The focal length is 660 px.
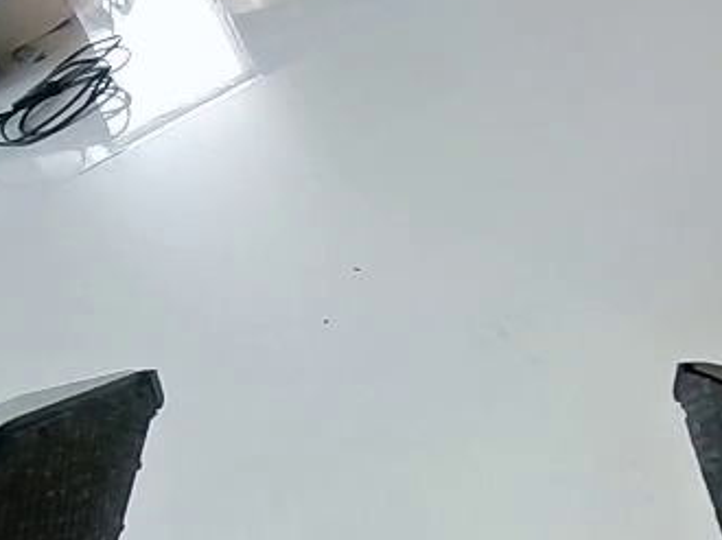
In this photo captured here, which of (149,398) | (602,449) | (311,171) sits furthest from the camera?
(311,171)

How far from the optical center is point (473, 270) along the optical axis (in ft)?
0.762

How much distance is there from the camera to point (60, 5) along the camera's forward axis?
70.3 centimetres

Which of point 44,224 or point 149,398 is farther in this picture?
point 44,224

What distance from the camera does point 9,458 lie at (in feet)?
0.216

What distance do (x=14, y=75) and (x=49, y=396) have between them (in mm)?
666

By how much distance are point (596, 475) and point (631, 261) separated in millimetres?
80

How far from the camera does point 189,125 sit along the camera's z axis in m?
0.425

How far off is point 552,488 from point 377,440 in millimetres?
53

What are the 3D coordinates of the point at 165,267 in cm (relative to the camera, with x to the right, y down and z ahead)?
(-8.8, 0.0, 30.5)

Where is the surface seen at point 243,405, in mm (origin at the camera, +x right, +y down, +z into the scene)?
(-39, 45, 218)

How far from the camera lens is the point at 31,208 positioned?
16.14 inches

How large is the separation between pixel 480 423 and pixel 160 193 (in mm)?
246

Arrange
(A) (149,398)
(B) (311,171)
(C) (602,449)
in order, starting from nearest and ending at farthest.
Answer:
1. (A) (149,398)
2. (C) (602,449)
3. (B) (311,171)

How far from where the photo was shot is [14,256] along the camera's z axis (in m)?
0.369

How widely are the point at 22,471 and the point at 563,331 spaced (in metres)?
0.161

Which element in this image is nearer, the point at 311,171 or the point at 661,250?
the point at 661,250

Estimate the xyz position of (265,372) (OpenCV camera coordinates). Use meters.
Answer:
(-0.033, 0.036, 0.227)

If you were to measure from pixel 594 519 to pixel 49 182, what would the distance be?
0.391 meters

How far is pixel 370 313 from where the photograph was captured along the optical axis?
0.233m

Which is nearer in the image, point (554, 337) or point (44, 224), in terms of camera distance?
point (554, 337)

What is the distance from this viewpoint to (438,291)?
23.0 cm

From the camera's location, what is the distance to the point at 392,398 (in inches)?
7.80
